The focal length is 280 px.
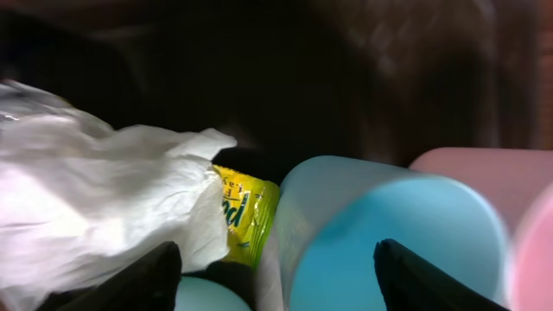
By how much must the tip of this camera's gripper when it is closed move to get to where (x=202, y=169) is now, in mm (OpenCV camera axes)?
(-34, -27, 35)

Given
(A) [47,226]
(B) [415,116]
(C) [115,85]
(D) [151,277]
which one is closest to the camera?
(D) [151,277]

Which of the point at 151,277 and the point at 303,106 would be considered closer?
the point at 151,277

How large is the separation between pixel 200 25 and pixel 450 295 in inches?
5.74

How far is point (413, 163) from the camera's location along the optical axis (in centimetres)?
17.2

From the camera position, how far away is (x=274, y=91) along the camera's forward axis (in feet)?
0.497

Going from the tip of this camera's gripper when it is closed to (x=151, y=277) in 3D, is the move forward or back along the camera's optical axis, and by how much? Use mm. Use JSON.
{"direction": "back", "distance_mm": 19}

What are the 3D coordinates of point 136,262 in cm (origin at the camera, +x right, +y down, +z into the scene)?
(-3.8, 2.8, 7.3)

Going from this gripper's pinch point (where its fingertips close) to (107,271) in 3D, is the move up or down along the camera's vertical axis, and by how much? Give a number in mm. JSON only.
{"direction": "down", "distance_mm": 20}

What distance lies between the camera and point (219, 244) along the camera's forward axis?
0.434ft

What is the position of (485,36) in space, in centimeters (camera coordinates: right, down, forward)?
(12.3, -7.1, 16.6)

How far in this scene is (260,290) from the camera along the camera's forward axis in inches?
6.72

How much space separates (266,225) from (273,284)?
52 millimetres

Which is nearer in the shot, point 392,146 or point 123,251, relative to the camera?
point 123,251

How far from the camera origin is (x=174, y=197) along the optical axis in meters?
0.127

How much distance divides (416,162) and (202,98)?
131 mm

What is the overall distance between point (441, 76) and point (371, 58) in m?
0.047

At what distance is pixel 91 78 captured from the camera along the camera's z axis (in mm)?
135

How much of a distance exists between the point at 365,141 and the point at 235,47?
0.090 metres

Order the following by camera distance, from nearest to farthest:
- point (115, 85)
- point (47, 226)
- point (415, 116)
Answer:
point (47, 226) → point (115, 85) → point (415, 116)

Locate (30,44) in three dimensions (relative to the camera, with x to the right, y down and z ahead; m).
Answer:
(-0.115, -0.052, 0.129)

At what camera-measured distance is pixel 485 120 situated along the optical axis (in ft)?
0.577

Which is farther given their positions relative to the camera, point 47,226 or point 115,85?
point 115,85

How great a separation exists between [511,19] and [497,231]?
14.9cm

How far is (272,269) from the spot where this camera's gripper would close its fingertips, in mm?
82

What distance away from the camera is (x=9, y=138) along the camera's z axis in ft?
0.310

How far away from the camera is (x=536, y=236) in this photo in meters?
0.092
